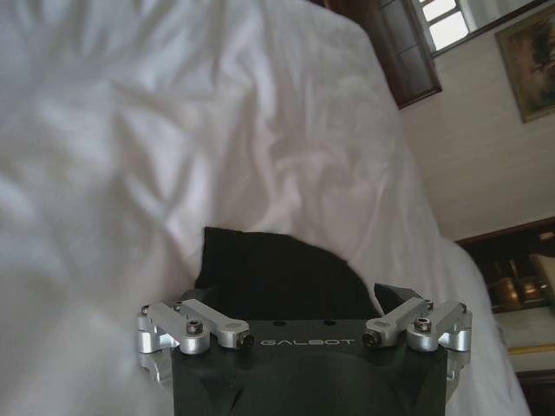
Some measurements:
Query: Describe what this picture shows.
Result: A robot gripper is over rumpled white fabric with a dark piece of cloth on it, in a room with a window and a framed picture on the wall.
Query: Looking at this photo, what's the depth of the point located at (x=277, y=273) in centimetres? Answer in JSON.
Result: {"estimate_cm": 26}
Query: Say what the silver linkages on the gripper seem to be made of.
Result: Metal
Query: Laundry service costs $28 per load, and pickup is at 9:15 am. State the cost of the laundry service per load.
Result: The laundry service costs $28 per load.
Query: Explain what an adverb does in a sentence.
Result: An adverb modifies a verb, an adjective or another adverb, often telling how, when or where something happens.
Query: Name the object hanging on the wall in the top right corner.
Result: A framed picture
